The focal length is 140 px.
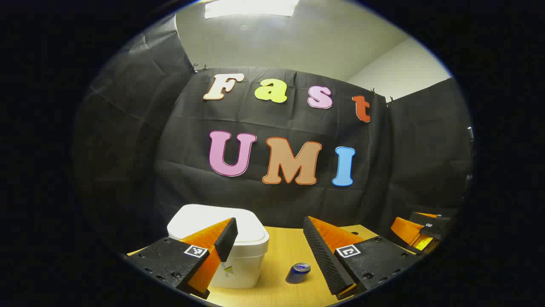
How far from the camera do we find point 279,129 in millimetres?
769

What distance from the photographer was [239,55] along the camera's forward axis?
4.680ft

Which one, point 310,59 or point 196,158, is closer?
point 196,158

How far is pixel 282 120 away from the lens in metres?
0.78

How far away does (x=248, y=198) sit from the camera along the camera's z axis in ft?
2.42

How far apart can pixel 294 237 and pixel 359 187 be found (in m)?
0.53

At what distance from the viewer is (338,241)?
0.262 ft

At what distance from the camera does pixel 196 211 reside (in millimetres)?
282

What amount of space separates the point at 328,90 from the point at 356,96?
24.2cm

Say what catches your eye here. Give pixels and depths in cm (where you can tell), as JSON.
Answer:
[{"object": "wooden table", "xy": [285, 247], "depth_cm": 48.3}, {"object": "white desktop bin", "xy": [238, 249], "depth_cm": 17.5}, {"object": "blue pop can", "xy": [298, 273]}]

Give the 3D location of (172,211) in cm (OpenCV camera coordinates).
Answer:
(-73.0, 47.0, 69.8)

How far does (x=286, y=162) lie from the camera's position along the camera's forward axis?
2.460 ft

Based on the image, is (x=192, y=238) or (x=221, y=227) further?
(x=221, y=227)

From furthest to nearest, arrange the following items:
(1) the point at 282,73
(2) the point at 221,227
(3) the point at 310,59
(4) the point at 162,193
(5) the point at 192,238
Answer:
(3) the point at 310,59 > (1) the point at 282,73 > (4) the point at 162,193 > (2) the point at 221,227 > (5) the point at 192,238

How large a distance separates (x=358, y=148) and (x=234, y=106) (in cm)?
85.9

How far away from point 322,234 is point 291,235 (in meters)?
0.67

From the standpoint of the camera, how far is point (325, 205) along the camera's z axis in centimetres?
74.4

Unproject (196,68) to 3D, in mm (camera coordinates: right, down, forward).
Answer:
(-699, -918, 849)
